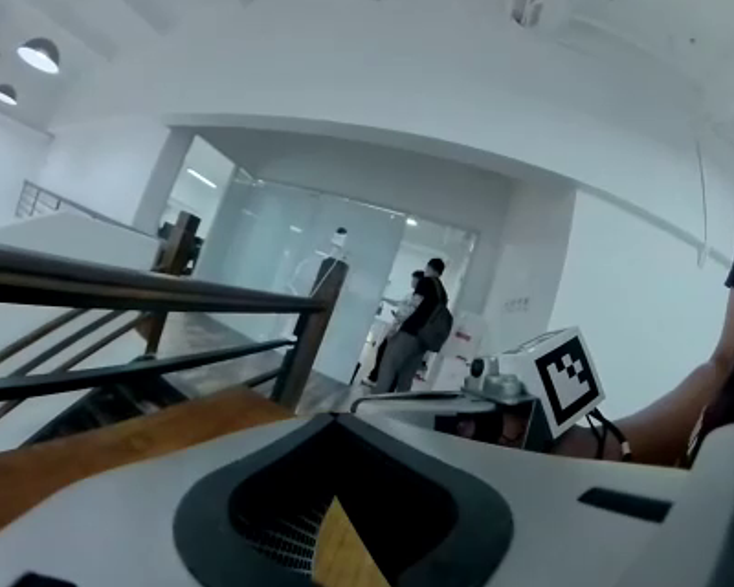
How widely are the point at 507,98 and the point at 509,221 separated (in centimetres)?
185.8

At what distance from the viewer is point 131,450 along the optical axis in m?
0.37

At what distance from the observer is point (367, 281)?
3.74 m

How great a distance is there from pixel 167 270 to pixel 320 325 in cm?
144.0

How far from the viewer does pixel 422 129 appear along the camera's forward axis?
5.178 feet

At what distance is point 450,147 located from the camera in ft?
5.25

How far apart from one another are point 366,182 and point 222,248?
2.47 metres

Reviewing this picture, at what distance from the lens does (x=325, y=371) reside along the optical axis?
376.8 cm

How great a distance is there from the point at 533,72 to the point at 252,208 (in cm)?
403.3

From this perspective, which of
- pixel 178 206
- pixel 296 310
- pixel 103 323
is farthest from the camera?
pixel 178 206

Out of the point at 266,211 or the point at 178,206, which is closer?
the point at 266,211

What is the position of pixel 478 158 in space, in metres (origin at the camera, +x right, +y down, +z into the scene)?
(0.718, -0.839, 1.606)

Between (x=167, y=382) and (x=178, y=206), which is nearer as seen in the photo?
(x=167, y=382)

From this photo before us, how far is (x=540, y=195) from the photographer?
7.096ft

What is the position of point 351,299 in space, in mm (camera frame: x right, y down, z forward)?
(-208, 89, 3761)

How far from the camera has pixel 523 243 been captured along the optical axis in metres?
2.35

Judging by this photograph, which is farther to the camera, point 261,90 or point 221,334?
point 221,334

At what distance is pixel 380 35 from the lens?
1.66 meters

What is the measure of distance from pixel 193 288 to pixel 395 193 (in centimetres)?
339.0

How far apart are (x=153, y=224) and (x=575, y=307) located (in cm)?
398.2

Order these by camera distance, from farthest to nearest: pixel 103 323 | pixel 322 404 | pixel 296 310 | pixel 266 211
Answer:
pixel 266 211 → pixel 322 404 → pixel 103 323 → pixel 296 310

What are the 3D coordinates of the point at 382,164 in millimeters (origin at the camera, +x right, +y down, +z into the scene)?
(243, -1786, 3621)

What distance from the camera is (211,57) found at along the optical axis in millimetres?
1955
